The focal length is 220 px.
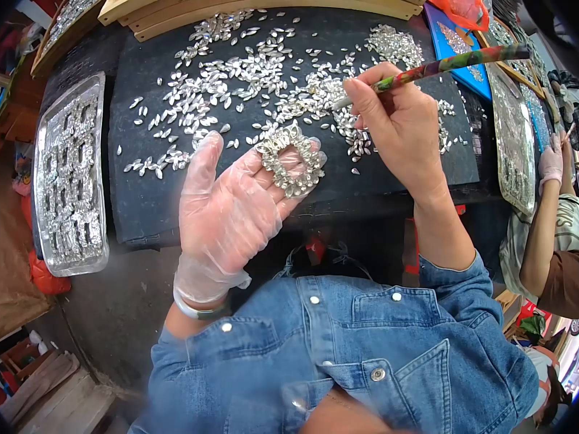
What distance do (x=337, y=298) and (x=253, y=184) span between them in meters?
0.162

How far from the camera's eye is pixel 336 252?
1.512 ft

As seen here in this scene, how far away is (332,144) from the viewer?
0.750ft

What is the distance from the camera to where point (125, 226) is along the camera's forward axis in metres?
0.219

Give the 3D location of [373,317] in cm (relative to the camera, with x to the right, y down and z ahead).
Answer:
(9.0, 10.5, 20.6)

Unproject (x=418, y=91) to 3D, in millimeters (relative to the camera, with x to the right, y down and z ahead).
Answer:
(101, -98, 132)

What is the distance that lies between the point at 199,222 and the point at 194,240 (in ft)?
0.049

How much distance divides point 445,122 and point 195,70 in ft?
1.103

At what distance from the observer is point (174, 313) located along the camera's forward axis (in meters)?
0.251

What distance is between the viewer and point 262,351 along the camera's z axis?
19.8 centimetres

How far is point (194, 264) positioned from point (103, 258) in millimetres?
156

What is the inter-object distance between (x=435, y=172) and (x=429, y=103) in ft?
0.202

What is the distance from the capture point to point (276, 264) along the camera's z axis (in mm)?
393

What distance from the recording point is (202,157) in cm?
15.1

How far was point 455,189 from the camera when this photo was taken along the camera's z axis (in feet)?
0.793

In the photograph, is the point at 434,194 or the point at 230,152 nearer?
the point at 434,194

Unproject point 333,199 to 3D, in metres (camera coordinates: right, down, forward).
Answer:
(0.046, -0.019, 0.234)

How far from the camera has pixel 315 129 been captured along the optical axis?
0.227 m

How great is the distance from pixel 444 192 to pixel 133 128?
36.1 cm
